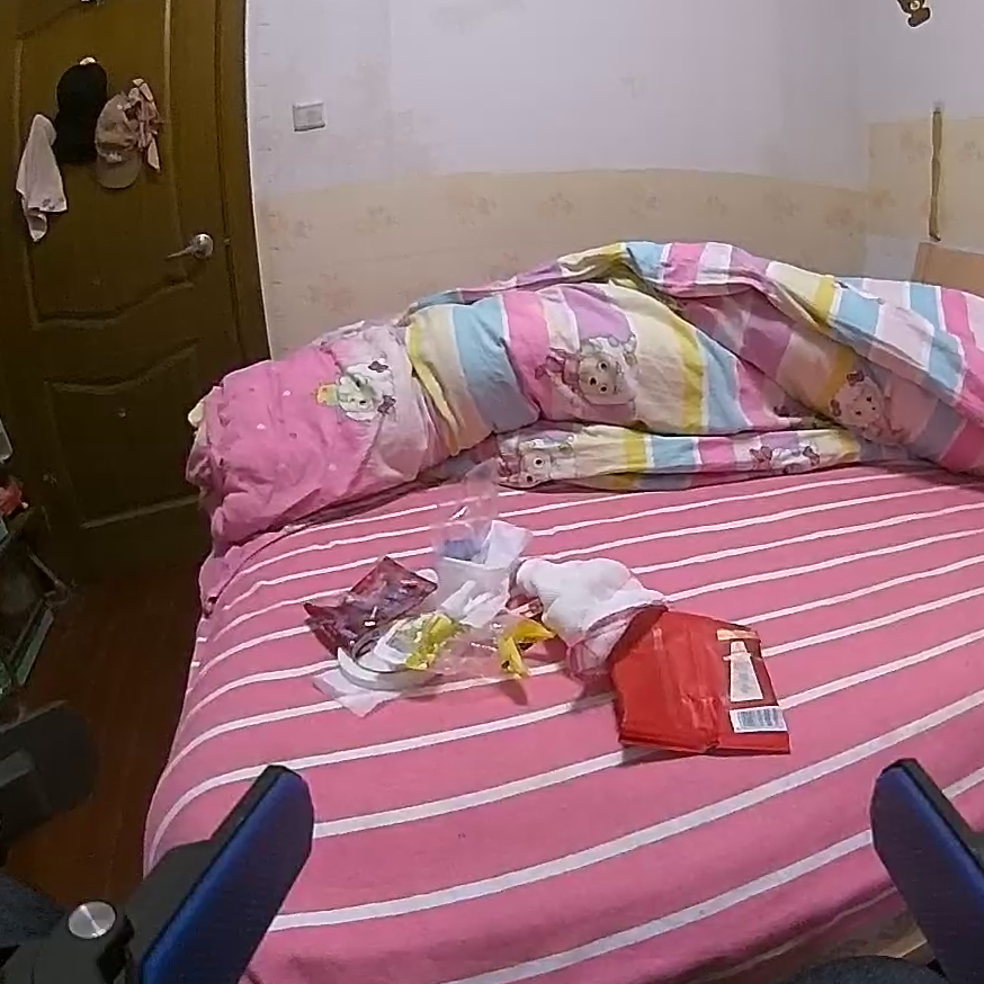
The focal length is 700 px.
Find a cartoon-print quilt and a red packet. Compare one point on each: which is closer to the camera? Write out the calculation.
Cartoon-print quilt: pixel (625, 363), depth ≈ 91.2 cm
Red packet: pixel (688, 677), depth ≈ 55.1 cm
Compare the depths: 55.1 < 91.2
Closer to the camera: red packet
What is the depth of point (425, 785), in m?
0.485
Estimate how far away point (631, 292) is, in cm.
96.7
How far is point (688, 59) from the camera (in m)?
1.745
